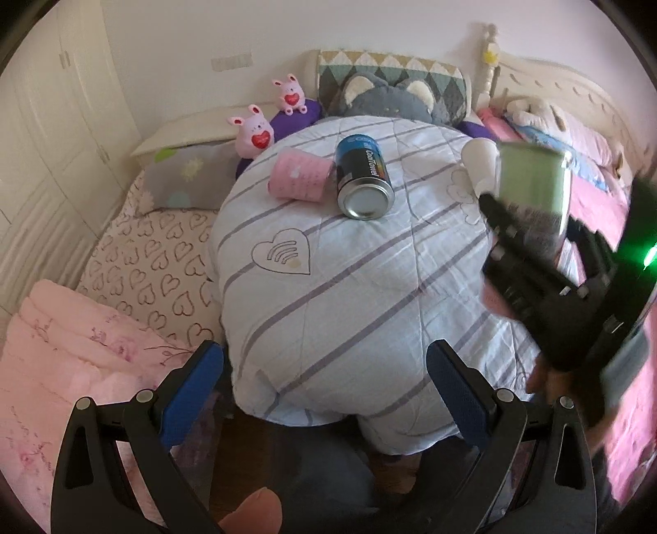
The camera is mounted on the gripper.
how far away is the spot at (365, 93) from the pink cup @ (297, 179)
Tell me briefly.
Answer: Approximately 80.5 cm.
Tell which is farther away: the white cup @ (480, 164) or the spot at (365, 93). Tell me briefly.
Answer: The spot at (365, 93), it's more distant.
Is the pink cup @ (297, 179) nearer the camera than the spot at (179, 364), or is it the reverse? Tell me briefly.
Answer: The pink cup @ (297, 179), by the look of it.
Depth order question: does the spot at (518, 143) come after the spot at (405, 308) going away from the camera? Reply YES or NO.
Answer: NO
Measured from the camera, is the spot at (366, 146) farther than the spot at (375, 312)? Reply YES or NO.
Answer: YES
Distance from camera to the striped quilt @ (349, 288): does it exceed 10 cm? Reply YES or NO.
Answer: YES
